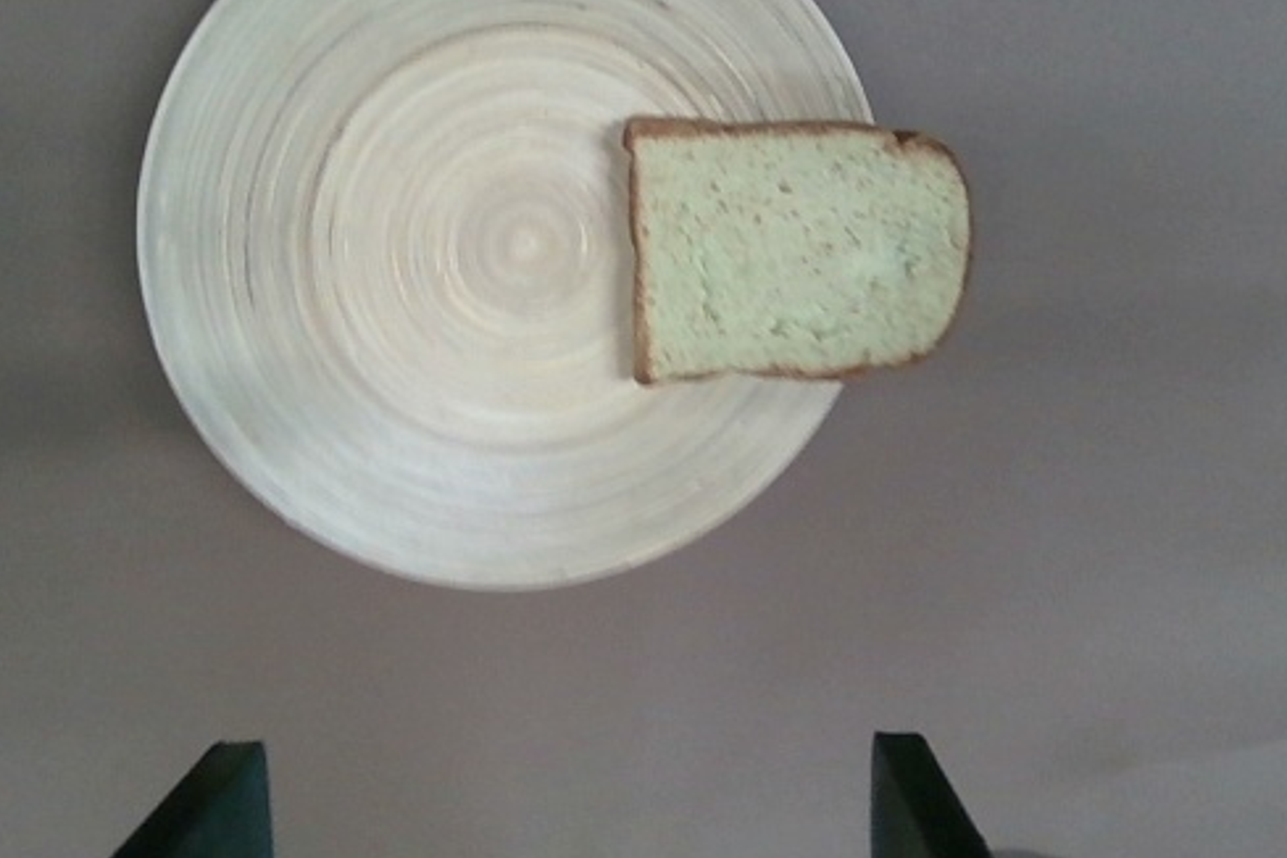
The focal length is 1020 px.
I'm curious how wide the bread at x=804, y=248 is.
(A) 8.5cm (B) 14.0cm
(B)
